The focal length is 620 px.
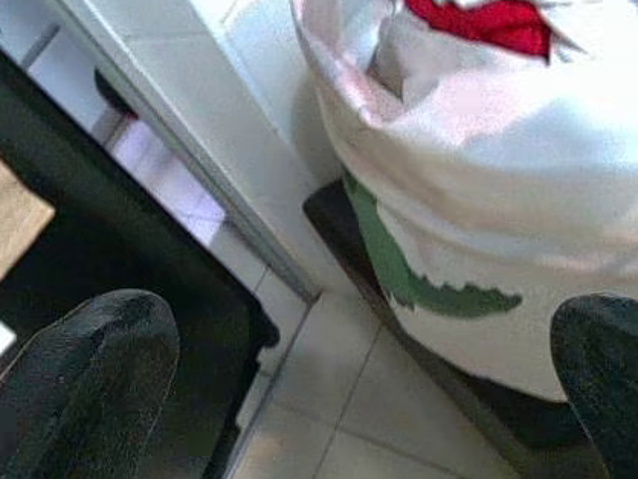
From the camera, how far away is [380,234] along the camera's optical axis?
435 millimetres

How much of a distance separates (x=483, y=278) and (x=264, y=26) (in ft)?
1.33

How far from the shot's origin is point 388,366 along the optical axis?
3.026 feet

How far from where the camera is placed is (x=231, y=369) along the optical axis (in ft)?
3.02

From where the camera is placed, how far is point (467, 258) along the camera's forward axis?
1.248 ft

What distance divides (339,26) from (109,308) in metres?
0.42

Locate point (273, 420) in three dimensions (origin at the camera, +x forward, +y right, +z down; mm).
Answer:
(955, -70, 280)

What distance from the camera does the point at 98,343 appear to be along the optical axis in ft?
0.24

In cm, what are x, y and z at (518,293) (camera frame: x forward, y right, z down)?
(38.0, 12.2, 3.3)

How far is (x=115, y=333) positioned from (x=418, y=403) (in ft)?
2.80

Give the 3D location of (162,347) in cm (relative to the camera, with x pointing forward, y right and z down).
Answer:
(9.7, -2.5, 1.7)

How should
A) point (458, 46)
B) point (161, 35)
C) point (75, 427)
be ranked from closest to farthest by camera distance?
point (75, 427)
point (458, 46)
point (161, 35)

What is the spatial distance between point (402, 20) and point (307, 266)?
0.62 meters

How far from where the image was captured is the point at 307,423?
93.3 centimetres

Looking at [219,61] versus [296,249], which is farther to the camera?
[296,249]

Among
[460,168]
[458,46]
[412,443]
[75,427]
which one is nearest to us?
[75,427]

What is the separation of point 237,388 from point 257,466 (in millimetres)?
127

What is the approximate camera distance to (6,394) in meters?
0.07

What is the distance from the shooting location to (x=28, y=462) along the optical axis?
59 mm

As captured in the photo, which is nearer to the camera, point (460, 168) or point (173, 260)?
point (460, 168)

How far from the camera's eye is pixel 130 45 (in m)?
0.69

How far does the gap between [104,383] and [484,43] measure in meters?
0.40

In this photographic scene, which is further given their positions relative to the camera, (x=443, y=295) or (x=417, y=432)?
(x=417, y=432)
